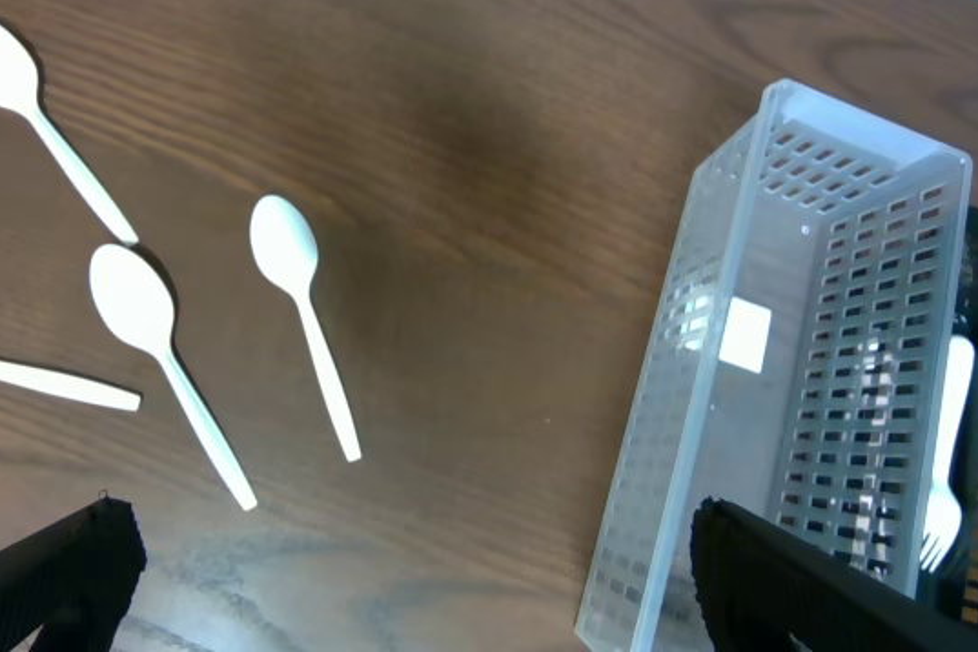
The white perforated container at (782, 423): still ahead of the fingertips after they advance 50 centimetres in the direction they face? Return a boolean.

False

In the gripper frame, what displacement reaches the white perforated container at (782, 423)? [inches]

It's 9.6 inches right, 6.1 inches down and 9.7 inches forward.

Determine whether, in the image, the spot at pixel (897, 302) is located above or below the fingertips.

In the image, the spot at pixel (897, 302) is above the fingertips.

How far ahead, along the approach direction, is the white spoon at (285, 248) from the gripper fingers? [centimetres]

Around 27.1 centimetres to go.

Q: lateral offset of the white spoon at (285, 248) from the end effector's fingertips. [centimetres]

7.4 centimetres left, approximately.

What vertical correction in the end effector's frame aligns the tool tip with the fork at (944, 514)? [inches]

The up/down offset of the fork at (944, 514) from the tool axis, in the gripper's own frame, is 7.8 inches down.

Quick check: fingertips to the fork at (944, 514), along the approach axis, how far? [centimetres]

Roughly 21.1 centimetres ahead of the tips.

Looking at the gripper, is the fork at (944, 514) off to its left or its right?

Right, I think.

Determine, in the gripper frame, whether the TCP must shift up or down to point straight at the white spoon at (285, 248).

In the gripper frame, pointing straight at the white spoon at (285, 248) requires the gripper to move down.

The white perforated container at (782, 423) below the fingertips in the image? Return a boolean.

False.

